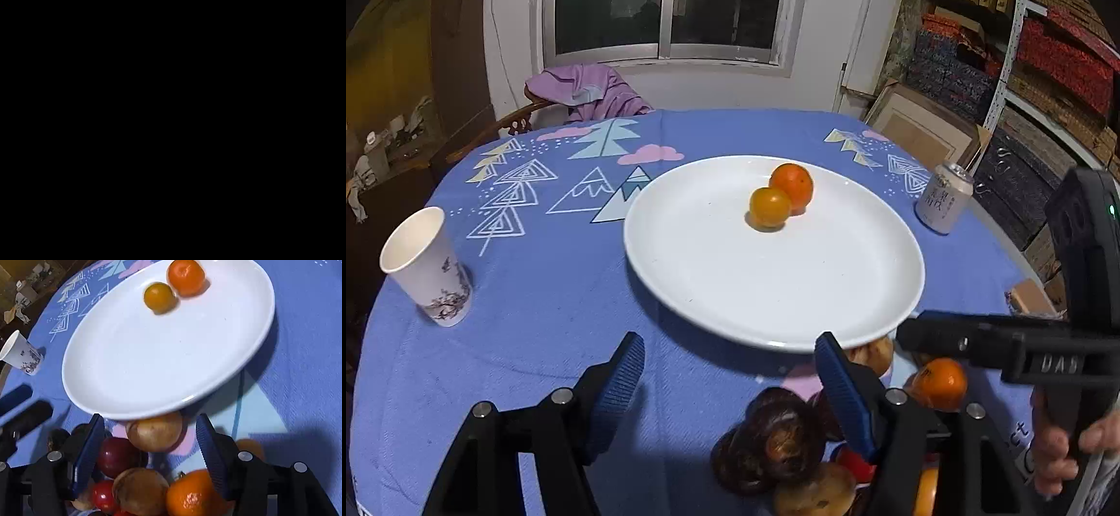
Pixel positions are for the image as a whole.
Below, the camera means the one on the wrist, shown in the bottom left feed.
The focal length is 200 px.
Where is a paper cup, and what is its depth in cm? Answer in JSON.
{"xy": [21, 356], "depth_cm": 33.2}
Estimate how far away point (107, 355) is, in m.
0.252
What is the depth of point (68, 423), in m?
0.241
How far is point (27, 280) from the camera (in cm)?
134.8
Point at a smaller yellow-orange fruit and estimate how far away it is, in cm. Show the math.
Position in the image: (159, 297)
Edge pixels: (147, 306), (172, 290)
Size in pixels = sqrt((172 - 147)**2 + (306 - 290)**2) = 30 px
Real size ~ 3.6 cm
Distance from the camera = focal length * real size / size in pixels = 200 * 3.6 / 30 = 24.0 cm
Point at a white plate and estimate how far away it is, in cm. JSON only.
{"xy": [124, 370], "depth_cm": 22.2}
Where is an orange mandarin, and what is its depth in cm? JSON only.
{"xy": [186, 276], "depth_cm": 21.0}
